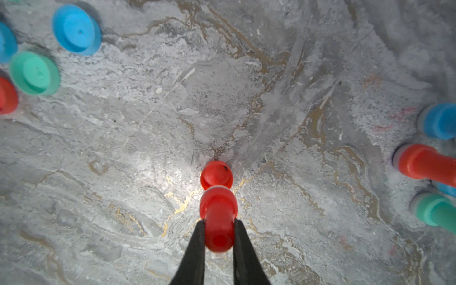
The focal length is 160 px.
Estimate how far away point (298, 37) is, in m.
0.116
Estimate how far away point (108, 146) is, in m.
0.127
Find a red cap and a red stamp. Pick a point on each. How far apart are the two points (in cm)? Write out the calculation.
Red cap: at (216, 173), depth ≈ 12.6 cm
Red stamp: at (218, 204), depth ≈ 9.3 cm
Gap in the image plane ≈ 1.0 cm
Depth gap = 12.6 - 9.3 = 3.3 cm
Total distance = sqrt(gap in the image plane^2 + depth gap^2) = sqrt(1.0^2 + 3.3^2) = 3.4 cm
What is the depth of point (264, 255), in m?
0.155
